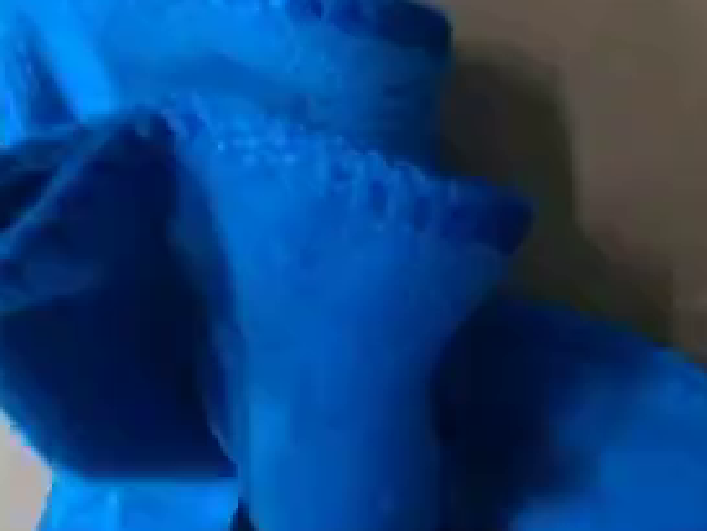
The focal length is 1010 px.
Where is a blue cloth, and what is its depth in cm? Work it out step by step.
Position in the image: (213, 273)
Endpoints: (16, 426), (447, 66)
Size in the image = sqrt((447 - 16)^2 + (426 - 66)^2) = 562 px
Real size: about 6.3 cm
Distance = focal length * real size / size in the image = 1010 * 6.3 / 562 = 11.3 cm
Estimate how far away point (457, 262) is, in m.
0.105
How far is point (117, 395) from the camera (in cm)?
11.2
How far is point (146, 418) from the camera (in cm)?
11.5
